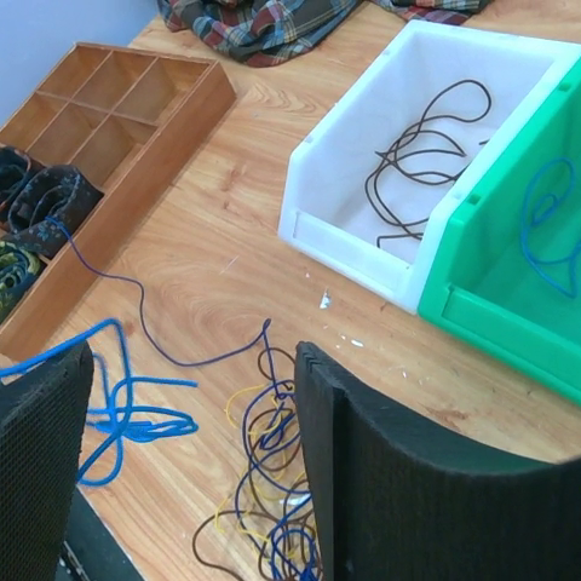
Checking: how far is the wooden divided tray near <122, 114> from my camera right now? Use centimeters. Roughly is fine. Approximately 55cm.
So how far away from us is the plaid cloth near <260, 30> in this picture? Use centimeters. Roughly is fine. 55cm or so.
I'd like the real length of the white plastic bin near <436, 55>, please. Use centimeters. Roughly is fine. Roughly 18cm.
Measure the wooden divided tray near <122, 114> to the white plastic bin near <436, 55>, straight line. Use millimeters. Around 316mm, point to point.
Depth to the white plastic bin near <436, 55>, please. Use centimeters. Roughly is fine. 37cm from the camera.
